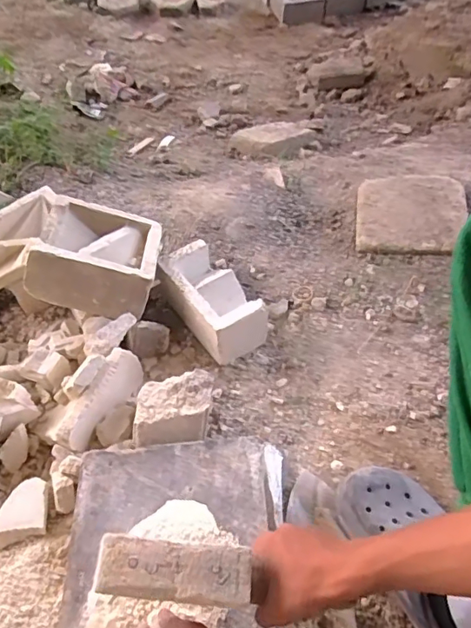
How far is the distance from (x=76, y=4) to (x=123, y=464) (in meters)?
2.300

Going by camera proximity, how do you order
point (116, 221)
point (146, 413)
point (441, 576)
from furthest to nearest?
point (116, 221)
point (146, 413)
point (441, 576)

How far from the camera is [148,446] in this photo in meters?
0.709

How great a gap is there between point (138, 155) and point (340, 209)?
779 mm

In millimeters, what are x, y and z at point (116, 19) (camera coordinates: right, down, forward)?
(-531, -1319, 2256)

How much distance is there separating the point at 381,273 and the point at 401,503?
440mm

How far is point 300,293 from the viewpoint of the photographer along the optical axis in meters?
0.949

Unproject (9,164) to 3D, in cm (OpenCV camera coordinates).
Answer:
(-56.4, -37.2, 125.5)

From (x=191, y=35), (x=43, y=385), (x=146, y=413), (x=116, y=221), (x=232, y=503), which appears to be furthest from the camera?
(x=191, y=35)

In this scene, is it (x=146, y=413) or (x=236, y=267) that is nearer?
(x=146, y=413)

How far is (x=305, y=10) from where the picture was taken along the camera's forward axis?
7.446 feet

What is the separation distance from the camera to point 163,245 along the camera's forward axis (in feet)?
3.555

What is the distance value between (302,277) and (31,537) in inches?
24.19

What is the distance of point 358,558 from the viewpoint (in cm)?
44.8

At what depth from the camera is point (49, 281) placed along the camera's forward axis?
825 mm

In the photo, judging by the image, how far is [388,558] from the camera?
0.432m

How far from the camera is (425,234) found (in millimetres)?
957

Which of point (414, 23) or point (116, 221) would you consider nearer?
point (116, 221)

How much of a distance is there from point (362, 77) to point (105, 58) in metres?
1.039

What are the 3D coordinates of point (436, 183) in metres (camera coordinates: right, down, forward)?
(0.392, -0.255, 1.019)

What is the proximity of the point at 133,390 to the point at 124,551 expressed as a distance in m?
0.380

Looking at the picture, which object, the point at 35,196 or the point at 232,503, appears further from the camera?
the point at 35,196

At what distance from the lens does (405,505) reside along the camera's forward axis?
25.43 inches
